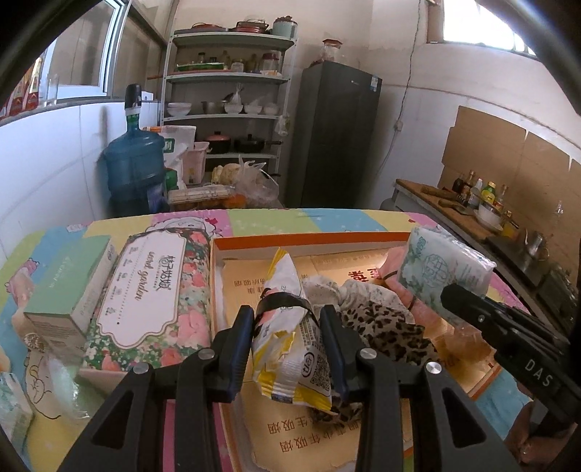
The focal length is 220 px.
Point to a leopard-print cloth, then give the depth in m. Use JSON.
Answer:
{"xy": [384, 326], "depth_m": 0.132}

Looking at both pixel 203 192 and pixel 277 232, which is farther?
pixel 203 192

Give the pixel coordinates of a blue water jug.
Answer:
(134,167)

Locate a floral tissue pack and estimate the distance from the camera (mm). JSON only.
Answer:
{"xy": [160, 290], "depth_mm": 121}

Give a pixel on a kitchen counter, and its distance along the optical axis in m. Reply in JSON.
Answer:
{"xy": [471, 214], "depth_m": 0.846}

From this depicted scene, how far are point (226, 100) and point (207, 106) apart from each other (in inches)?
6.58

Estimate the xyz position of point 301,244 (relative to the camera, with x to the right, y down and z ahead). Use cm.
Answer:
(1.5, -1.0, 25.3)

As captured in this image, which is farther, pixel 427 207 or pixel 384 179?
pixel 384 179

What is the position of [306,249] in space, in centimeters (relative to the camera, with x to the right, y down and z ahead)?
(2.1, -0.4, 25.8)

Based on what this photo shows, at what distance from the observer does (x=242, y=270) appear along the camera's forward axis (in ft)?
0.752

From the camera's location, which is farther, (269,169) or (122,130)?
(269,169)

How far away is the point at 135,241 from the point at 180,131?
1072 mm

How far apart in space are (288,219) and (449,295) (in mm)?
264

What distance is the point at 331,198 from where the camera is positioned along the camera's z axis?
6.421 feet

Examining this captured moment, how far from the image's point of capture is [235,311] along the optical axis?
0.187 m

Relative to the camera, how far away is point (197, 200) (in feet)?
2.660

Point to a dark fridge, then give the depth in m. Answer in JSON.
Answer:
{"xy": [337, 134], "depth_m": 1.594}

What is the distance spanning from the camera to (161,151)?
2.298 ft

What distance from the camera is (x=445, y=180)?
1.214 metres

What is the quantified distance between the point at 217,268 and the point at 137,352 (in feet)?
0.450

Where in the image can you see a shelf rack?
(228, 116)

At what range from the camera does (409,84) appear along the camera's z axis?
1264 millimetres

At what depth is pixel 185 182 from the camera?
3.763ft
